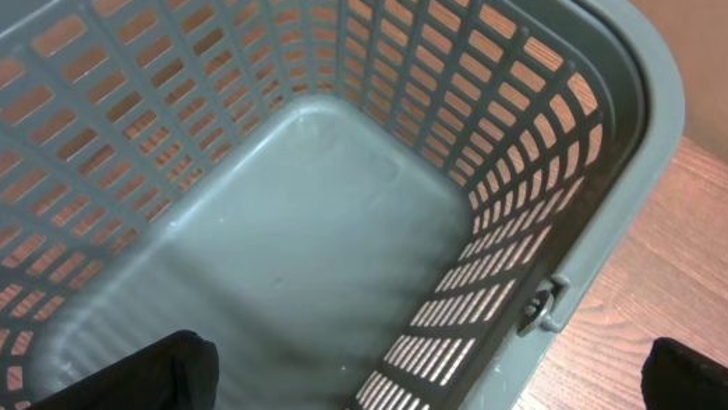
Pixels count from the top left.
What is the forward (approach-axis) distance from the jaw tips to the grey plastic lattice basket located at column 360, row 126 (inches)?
Around 15.5 inches forward.

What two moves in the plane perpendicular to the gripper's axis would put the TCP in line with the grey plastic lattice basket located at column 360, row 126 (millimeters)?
Go 69 millimeters left and 71 millimeters down.

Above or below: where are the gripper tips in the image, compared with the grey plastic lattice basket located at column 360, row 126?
In the image, the gripper tips are below the grey plastic lattice basket located at column 360, row 126.

